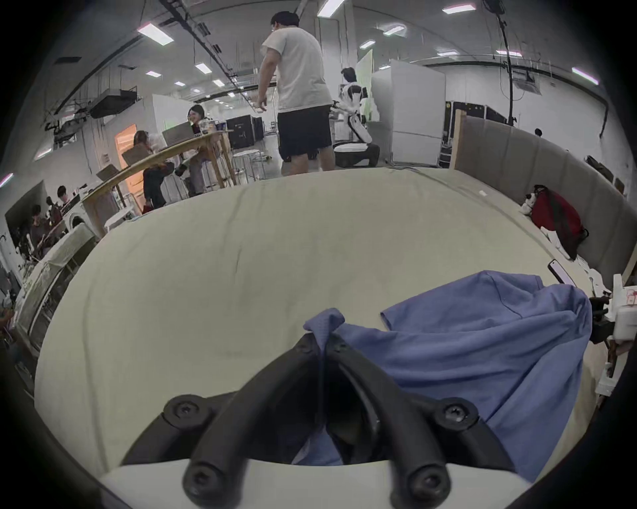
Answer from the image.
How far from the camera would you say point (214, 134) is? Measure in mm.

Point (214, 134) sits about 1078 mm away.

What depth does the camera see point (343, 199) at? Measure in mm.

Its depth is about 497 mm.

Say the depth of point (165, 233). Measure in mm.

I'd say 437 mm.

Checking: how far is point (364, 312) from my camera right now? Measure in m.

Approximately 0.228 m.

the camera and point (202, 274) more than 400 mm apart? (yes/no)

No

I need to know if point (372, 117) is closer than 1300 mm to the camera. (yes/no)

No

